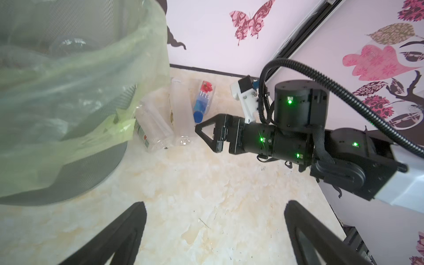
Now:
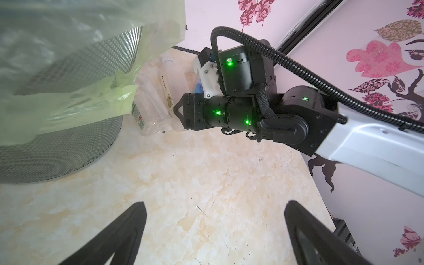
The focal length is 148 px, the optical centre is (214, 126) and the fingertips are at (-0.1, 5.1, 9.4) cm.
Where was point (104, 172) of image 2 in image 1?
[111, 190]
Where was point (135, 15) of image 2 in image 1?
[126, 80]
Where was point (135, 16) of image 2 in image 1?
[126, 81]
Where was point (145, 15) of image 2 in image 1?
[134, 78]
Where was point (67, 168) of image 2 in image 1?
[79, 189]
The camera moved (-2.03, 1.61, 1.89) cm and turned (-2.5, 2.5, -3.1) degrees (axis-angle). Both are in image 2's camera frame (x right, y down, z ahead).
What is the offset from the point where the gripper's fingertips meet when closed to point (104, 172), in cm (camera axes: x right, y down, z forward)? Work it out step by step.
In image 1: (111, 190)
Lens distortion: small
With the camera's turn undone = (111, 190) rotated by (2.5, -2.5, 3.1) degrees = (100, 179)
Disparity in y = 179 - 172 = 7 px, too small to triangulate
Depth by eye ≈ 27.1 cm
Right of the camera ≈ -20.2 cm
Down from the camera ≈ 7.9 cm
From the fingertips = (right, down, depth) - fingertips = (-20.2, 7.9, 27.1) - (-0.1, 5.1, 9.4) = (-20.1, 2.8, 17.7) cm
Between the fingers? no
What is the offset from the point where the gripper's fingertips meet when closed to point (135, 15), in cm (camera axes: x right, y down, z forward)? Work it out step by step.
In image 1: (126, 80)
Lens distortion: small
With the camera's turn undone = (126, 80) rotated by (2.5, -2.5, 3.1) degrees = (118, 66)
Disparity in y = 66 - 15 = 51 px
Pixels from centre = 66 - 126 = -60 px
Depth = (focal length · move down - pixels from centre · move ahead) / disparity = (148 · 1.61 - (-60) · 1.89) / 51 = (238.28 - (-113.4)) / 51 = 351.68 / 51 = 6.9 cm
Right of the camera ≈ -3.7 cm
Down from the camera ≈ -4.8 cm
From the fingertips = (right, down, depth) - fingertips = (-3.7, -4.8, 6.9) - (-0.1, 5.1, 9.4) = (-3.6, -9.9, -2.5) cm
Between the fingers? no
